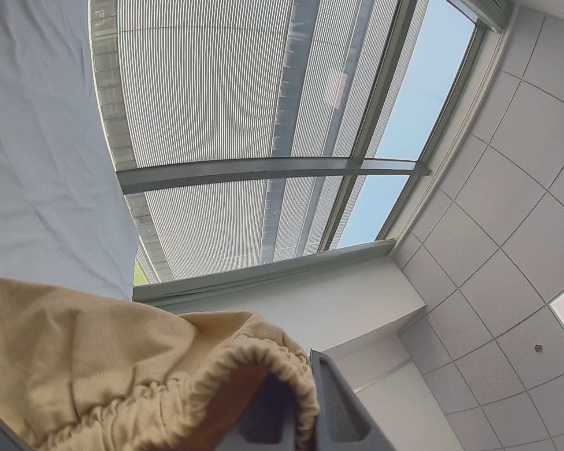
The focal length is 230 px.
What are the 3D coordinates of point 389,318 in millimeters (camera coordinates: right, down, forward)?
(1105, 960, 2095)

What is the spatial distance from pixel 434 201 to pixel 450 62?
1330mm

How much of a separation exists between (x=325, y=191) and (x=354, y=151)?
0.396 metres

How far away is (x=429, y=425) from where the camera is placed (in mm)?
1847

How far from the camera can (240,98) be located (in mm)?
1188

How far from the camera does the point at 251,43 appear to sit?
0.984 m

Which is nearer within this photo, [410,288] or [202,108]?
[202,108]

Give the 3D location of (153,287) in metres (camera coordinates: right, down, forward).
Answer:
(-1.026, 0.480, 1.645)

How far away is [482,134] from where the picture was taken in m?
1.447

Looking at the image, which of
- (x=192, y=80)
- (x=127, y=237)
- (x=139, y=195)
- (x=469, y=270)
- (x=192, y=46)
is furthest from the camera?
(x=469, y=270)

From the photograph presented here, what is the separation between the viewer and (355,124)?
1551mm

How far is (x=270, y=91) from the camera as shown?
1.210 m

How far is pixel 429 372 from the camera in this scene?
2.188m

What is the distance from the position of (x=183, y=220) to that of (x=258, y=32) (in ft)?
3.979

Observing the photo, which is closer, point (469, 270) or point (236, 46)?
point (236, 46)

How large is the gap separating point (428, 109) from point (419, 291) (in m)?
1.971

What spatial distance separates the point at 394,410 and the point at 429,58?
354.1 centimetres

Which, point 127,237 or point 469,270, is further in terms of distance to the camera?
point 469,270

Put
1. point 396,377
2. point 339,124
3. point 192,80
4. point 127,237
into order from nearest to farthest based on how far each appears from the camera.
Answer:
point 192,80
point 127,237
point 339,124
point 396,377

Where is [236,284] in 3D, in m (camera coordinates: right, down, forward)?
(-0.404, 0.512, 1.947)

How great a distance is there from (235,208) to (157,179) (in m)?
0.572

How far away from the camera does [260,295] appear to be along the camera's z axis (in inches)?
79.34

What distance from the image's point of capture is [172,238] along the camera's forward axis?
1.564 metres
